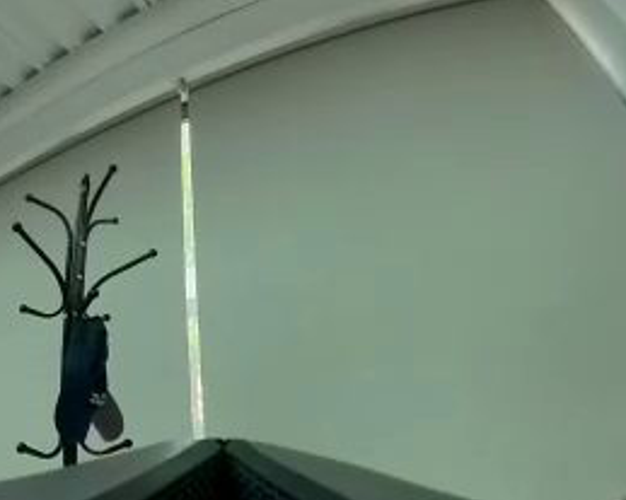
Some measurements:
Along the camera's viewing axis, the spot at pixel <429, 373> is 0.990 m out.
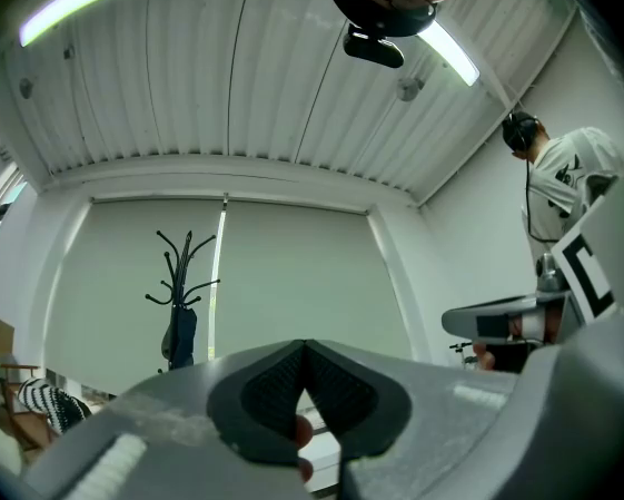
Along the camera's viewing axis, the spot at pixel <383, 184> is 2.148 m out.
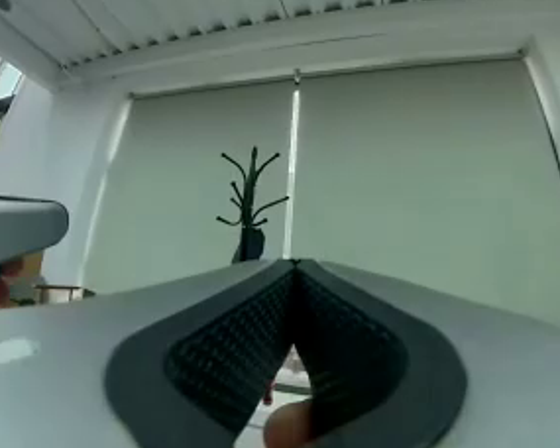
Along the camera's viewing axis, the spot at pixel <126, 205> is 2.358 m out.
